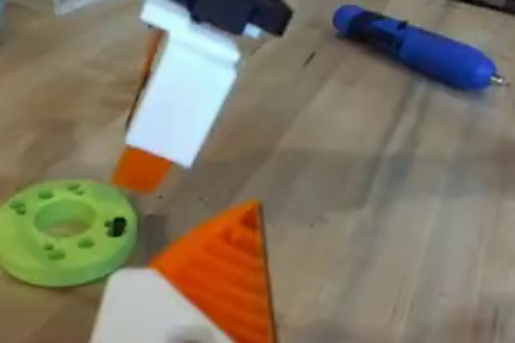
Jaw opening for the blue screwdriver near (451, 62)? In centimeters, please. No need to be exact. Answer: I'd put it at 4cm.
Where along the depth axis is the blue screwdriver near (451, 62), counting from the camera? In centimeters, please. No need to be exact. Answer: 65cm or so.
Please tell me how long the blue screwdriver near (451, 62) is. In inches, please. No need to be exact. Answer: Roughly 8in.
